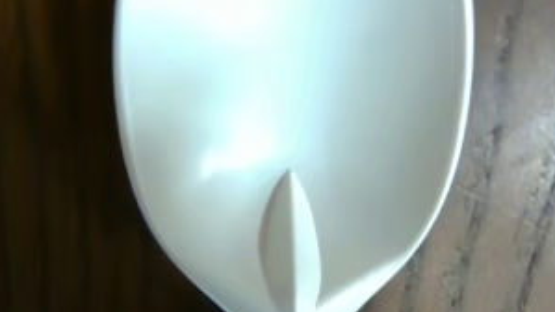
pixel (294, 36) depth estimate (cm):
6.9
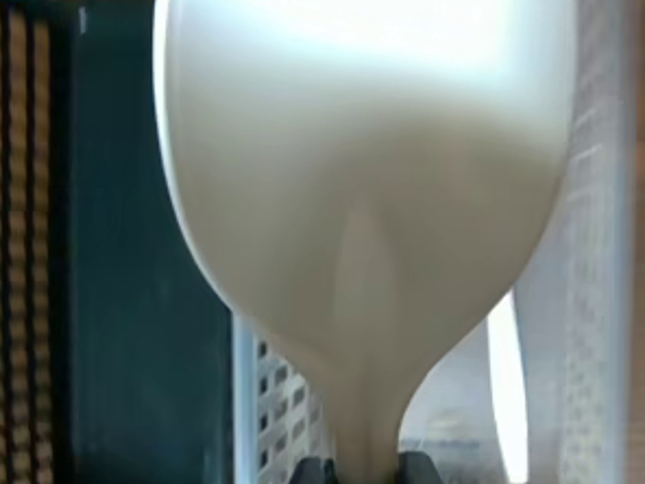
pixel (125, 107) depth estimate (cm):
33.8
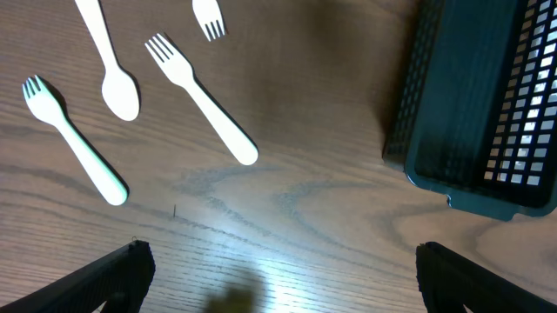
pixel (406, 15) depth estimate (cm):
30.4
